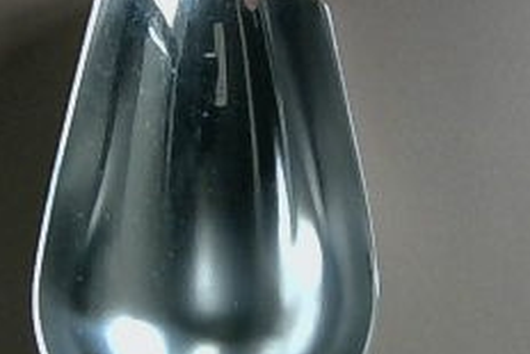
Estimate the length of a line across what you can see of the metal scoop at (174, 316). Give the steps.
Actual span ≈ 9.7 cm
Edge pixels: (35, 316), (373, 316)
Span in pixels = 373 − 35 = 338 px
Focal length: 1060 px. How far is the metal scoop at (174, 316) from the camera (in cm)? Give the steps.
Depth = focal length × actual span / span in pixels = 1060 × 9.7 / 338 = 30.4 cm
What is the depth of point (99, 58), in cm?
31.5
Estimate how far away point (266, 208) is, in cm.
31.7
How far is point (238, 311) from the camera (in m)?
0.318
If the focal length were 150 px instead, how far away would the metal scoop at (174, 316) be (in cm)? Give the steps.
Depth = focal length × actual span / span in pixels = 150 × 9.7 / 338 = 4.3 cm
